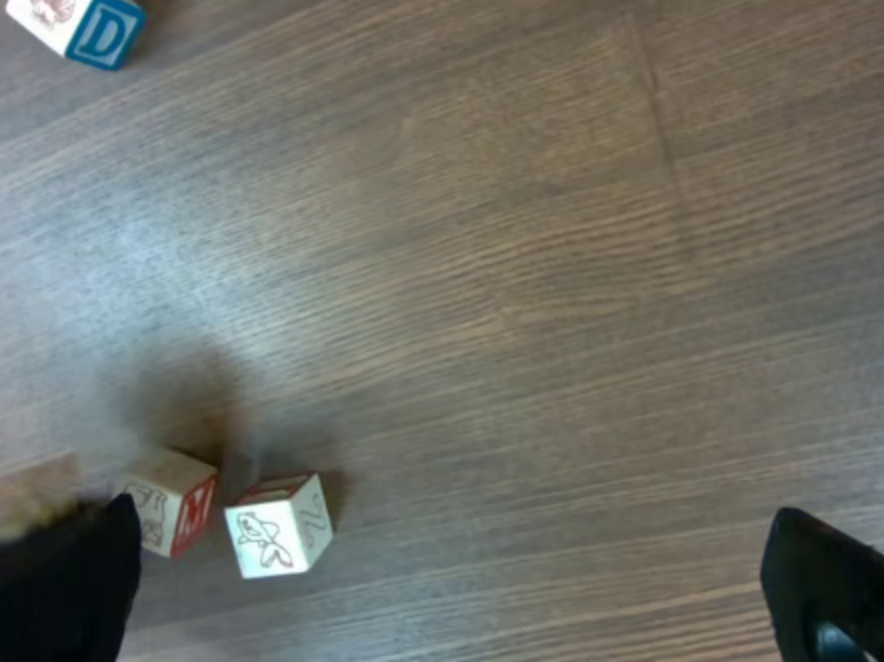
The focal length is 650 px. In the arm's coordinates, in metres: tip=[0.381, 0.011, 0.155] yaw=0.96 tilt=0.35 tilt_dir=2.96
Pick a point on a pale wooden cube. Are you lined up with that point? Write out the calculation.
Pale wooden cube: at (73, 11)
Spot straight below the gripper: (518, 343)
Offset right in the image ≈ -0.168 m
Offset up in the image ≈ 0.127 m
Image right, in the arm's axes = (cos(yaw), sin(yaw)) = (cos(0.96), sin(0.96)) = (0.574, 0.819)
Image up, in the arm's axes = (-sin(yaw), cos(yaw)) = (-0.819, 0.574)
Move = offset right × image right + offset up × image up = -0.168 × (0.574, 0.819) + 0.127 × (-0.819, 0.574) = (-0.200, -0.065) m
Target = tip + move = (0.381, 0.011) + (-0.200, -0.065) = (0.181, -0.054) m
Distance to move = √((-0.200)² + (-0.065)²) = 0.210 m
Lined up (within 0.02 m)? 0.210 ≥ 0.02, so no
